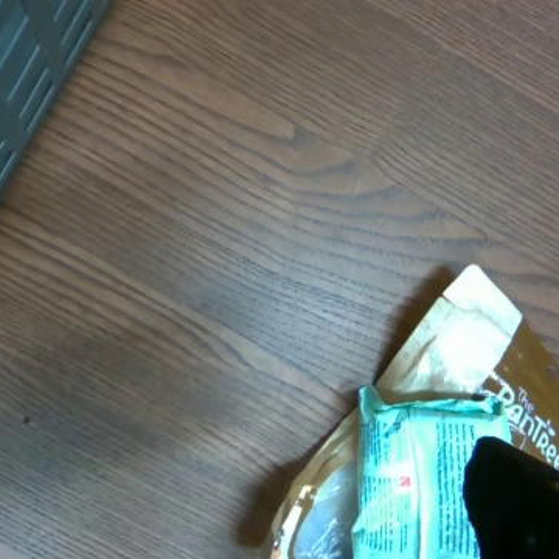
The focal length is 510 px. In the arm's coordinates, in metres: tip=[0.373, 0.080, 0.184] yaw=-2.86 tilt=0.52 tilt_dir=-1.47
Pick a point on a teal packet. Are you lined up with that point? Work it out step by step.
Teal packet: pixel (418, 435)
Spot straight below the gripper: (186, 357)
Error right in the picture ~ 0.114 m
Error up in the picture ~ -0.034 m
Picture right, in the arm's axes = (cos(yaw), sin(yaw)) = (cos(-2.86), sin(-2.86)) = (-0.961, -0.278)
Picture up, in the arm's axes = (-sin(yaw), cos(yaw)) = (0.278, -0.961)
Move = error right * picture right + error up * picture up = 0.114 * (-0.961, -0.278) + (-0.034) * (0.278, -0.961) = (-0.119, 0.001) m
Target = tip + move = (0.373, 0.080) + (-0.119, 0.001) = (0.254, 0.081) m
Distance to move = sqrt((-0.119)**2 + 0.001**2) = 0.119 m
Lined up (within 0.02 m)? 0.119 >= 0.02, so no
